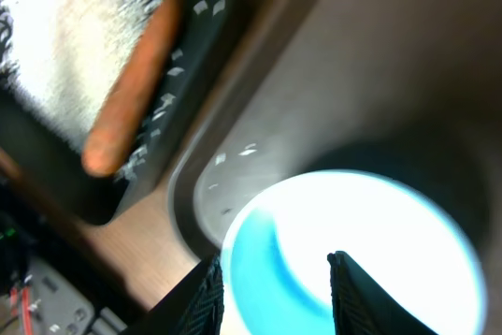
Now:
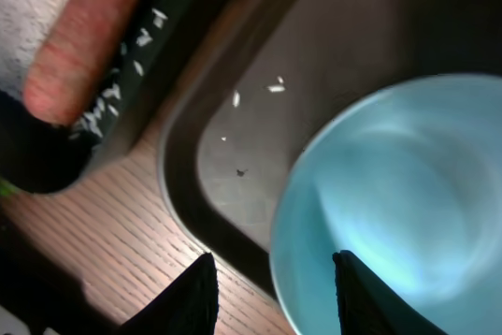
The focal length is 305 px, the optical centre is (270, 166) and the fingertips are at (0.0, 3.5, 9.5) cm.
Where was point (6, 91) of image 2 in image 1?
[74, 150]
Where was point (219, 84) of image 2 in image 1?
[207, 147]
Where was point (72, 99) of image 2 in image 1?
[113, 159]
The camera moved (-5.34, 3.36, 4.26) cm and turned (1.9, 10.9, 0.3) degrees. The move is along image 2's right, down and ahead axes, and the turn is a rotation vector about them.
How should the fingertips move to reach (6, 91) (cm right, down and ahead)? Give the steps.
In image 1: (74, 150)
Lens distortion: small
Without the rotation = (74, 150) rotated by (-1.9, -10.9, -0.3) degrees = (-20, 160)
Disparity in y = 160 - 91 = 69 px
Pixels from centre = 160 - 166 = -6 px
Depth = (focal length * move down - pixels from centre * move ahead) / disparity = (305 * 3.36 - (-6) * 4.26) / 69 = (1024.8 - (-25.56)) / 69 = 1050.36 / 69 = 15.2 cm
Right of the camera: about -13.4 cm
Down from the camera: about -3.8 cm
Offset = (right, down, depth) - fingertips = (-13.4, -3.8, 15.2) - (0.0, 3.5, 9.5) = (-13.4, -7.3, 5.7) cm
Between the fingers? no
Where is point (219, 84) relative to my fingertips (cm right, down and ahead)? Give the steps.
In image 1: (207, 147)
Lens distortion: small
Without the rotation = (207, 147) rotated by (-1.9, -10.9, -0.3) degrees = (143, 157)
Disparity in x = 143 - 219 = -76 px
Pixels from centre = 143 - 270 = -127 px
Depth = (focal length * move right - pixels from centre * move ahead) / disparity = (305 * (-5.34) - (-127) * 4.26) / (-76) = (-1628.7 - (-541.02)) / (-76) = -1087.68 / (-76) = 14.3 cm
Right of the camera = (x - centre x) * depth / focal length = (219 - 270) * 14.3 / 305 = -2.4 cm
Down from the camera = (y - centre y) * depth / focal length = (84 - 166) * 14.3 / 305 = -3.8 cm
Offset = (right, down, depth) - fingertips = (-2.4, -3.8, 14.3) - (0.0, 3.5, 9.5) = (-2.4, -7.3, 4.8) cm
Between the fingers? no
